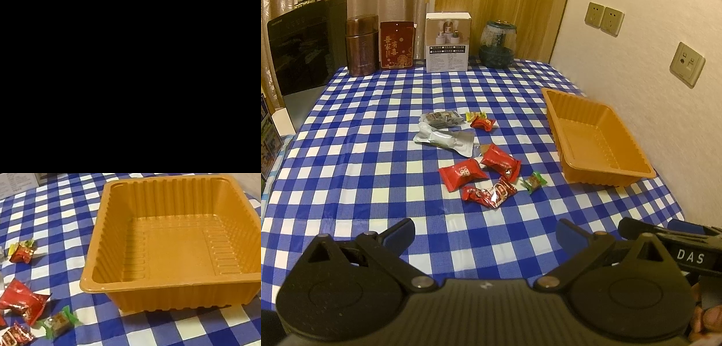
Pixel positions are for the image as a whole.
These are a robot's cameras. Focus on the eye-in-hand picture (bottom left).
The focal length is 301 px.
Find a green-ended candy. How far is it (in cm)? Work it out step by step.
Location: (59, 323)
Endpoints: (44, 330), (75, 314)
Size in the image = √((75 − 44)² + (330 − 314)²) = 35 px
Physical size ≈ 4.0 cm
Depth = focal length × physical size ÷ size in the image = 301 × 4.0 ÷ 35 = 34.4 cm
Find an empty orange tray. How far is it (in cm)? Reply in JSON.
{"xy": [180, 287], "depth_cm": 29.4}
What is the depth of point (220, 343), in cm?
29.7
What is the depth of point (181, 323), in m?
0.32
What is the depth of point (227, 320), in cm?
31.5
